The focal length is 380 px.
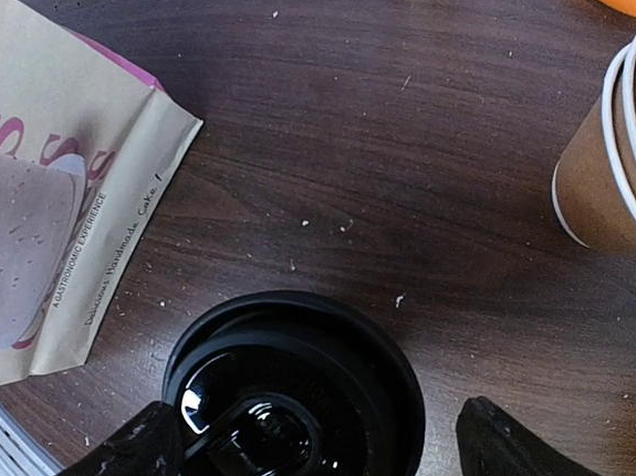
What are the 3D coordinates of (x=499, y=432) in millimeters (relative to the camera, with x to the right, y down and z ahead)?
(42, 45, 72)

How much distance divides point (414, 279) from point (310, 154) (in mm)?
92

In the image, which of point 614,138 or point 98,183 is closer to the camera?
point 614,138

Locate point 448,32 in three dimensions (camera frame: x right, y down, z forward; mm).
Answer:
(82, -127, 199)

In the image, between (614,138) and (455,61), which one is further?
(455,61)

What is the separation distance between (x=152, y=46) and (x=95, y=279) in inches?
7.41

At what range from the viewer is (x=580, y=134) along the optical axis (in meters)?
0.130

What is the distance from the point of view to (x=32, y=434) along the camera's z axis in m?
0.260

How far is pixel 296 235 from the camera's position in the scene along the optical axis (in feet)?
0.692

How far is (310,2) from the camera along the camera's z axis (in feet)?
0.738

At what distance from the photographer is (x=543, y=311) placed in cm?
17.3

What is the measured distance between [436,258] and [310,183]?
0.081 meters

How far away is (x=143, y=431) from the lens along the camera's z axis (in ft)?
0.244

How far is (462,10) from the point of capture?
19.8 cm

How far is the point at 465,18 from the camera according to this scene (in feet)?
0.647

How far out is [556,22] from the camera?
18.1 centimetres

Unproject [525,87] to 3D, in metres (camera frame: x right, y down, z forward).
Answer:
(0.123, -0.087, 0.185)

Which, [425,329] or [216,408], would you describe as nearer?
[216,408]

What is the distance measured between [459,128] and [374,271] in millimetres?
92

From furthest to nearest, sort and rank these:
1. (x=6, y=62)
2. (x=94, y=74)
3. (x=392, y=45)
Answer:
(x=392, y=45) → (x=94, y=74) → (x=6, y=62)

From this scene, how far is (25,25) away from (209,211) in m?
0.153

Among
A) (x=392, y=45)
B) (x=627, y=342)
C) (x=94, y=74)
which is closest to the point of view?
(x=94, y=74)

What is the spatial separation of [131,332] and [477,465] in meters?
0.231
